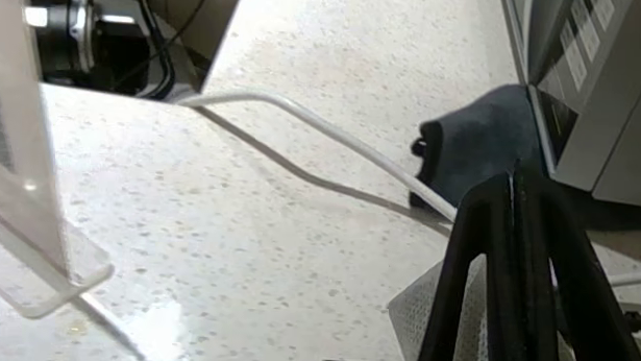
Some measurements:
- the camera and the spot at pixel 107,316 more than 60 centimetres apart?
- nope
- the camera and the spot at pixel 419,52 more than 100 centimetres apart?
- nope
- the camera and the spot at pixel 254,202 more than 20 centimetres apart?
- yep
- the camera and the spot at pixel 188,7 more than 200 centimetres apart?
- nope
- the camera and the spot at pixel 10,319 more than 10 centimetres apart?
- yep
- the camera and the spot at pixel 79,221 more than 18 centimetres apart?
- yep
